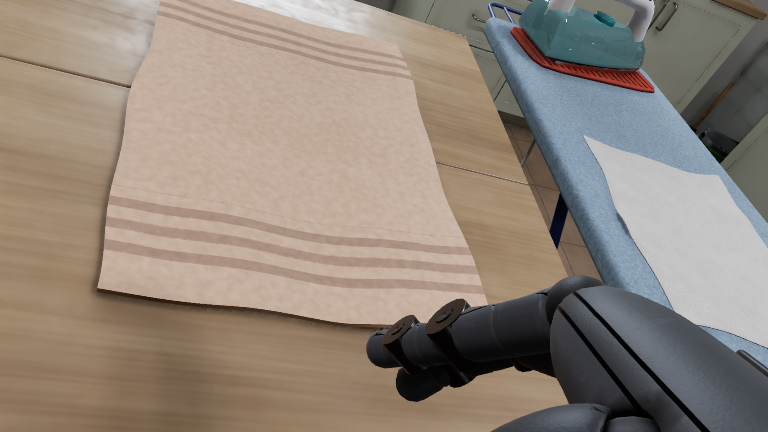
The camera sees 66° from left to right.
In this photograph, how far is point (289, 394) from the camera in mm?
430

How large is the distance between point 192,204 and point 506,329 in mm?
440

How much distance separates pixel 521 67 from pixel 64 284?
786 mm

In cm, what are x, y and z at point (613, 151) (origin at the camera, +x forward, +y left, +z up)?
(88.6, -34.1, 9.6)

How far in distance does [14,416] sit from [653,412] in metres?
0.39

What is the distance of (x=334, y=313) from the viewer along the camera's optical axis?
0.49 meters

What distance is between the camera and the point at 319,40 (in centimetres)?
83.0

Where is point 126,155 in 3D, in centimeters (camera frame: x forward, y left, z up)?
(53.3, 23.0, 5.4)

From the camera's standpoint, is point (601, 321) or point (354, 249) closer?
point (601, 321)

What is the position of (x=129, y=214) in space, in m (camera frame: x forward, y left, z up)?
(0.487, 0.208, 0.001)

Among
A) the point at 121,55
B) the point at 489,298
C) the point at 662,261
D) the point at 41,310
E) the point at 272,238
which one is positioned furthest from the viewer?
the point at 662,261

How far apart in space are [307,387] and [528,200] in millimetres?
408

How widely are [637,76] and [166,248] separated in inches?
39.35

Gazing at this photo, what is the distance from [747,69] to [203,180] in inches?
140.37

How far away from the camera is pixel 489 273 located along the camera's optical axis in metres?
0.61

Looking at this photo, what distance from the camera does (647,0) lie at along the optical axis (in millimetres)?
1047

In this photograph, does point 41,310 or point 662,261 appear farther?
point 662,261

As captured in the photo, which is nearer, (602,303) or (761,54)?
(602,303)

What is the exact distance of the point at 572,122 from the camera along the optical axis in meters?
0.91

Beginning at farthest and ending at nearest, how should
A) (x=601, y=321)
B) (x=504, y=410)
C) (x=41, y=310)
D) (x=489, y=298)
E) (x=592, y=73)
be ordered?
(x=592, y=73) > (x=489, y=298) > (x=504, y=410) > (x=41, y=310) > (x=601, y=321)

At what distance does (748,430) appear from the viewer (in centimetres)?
6.6

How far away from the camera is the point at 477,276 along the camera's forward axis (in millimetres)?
593

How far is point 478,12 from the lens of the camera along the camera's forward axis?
234.6 cm
